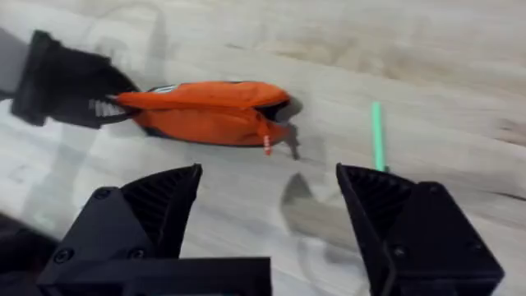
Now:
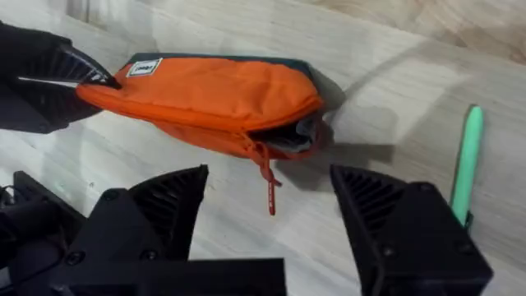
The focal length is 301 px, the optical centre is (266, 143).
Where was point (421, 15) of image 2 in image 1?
[339, 58]
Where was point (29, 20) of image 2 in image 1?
hidden
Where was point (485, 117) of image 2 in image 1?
[382, 106]
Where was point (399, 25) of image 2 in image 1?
[328, 63]
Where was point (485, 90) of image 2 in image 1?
[378, 93]
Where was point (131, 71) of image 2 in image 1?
[154, 92]
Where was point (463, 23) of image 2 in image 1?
[359, 60]
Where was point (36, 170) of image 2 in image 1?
[17, 205]
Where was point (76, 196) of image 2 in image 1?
[59, 224]
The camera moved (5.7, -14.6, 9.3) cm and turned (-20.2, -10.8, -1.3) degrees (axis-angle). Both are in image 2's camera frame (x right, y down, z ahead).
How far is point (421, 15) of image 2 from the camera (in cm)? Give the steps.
Match in image 1: (339, 58)
Lens distortion: small
Without the rotation = (339, 58) rotated by (20.2, 10.8, 1.3) degrees = (429, -86)
Disparity in y = -86 − 15 = -101 px
Pixels from centre = -86 − 143 = -229 px
Depth = (focal length × move down − pixels from centre × move ahead) / disparity = (301 × (-14.6) − (-229) × 9.3) / (-101) = (-4394.6 − (-2129.7)) / (-101) = -2264.9 / (-101) = 22.4 cm
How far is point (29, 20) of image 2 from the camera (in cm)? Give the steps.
Match in image 1: hidden, so can't triangulate
Estimated depth ≈ 42.6 cm
